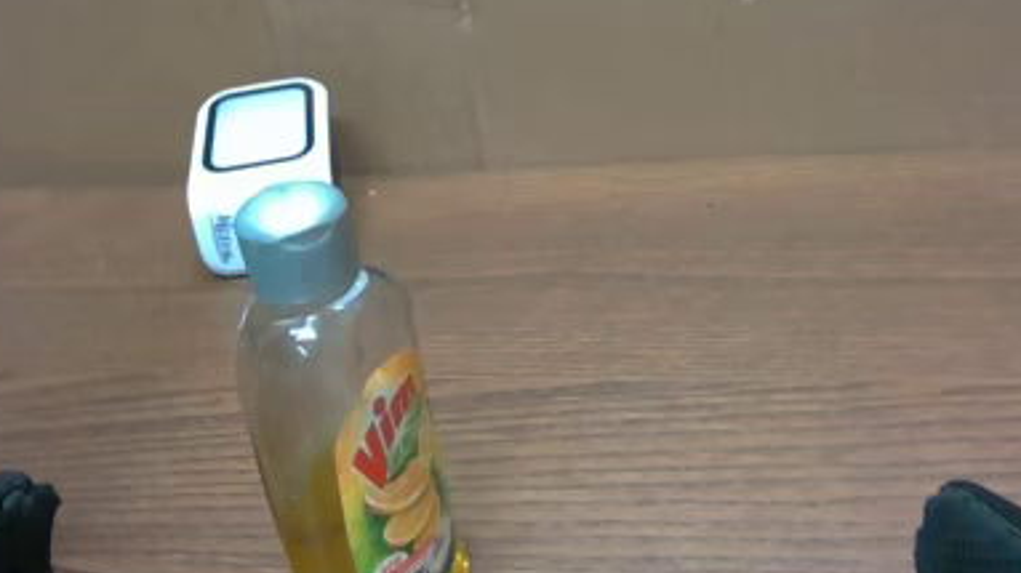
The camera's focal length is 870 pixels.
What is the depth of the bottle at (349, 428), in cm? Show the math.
Real size ≈ 5.2 cm
Edges: (254, 450), (428, 410)
Apparent size = √((428 - 254)² + (450 - 410)²) = 179 px
Depth = focal length × real size / apparent size = 870 × 5.2 / 179 = 25.3 cm
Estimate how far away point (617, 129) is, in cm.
62.6
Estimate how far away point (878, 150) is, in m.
0.593
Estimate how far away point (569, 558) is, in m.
0.318
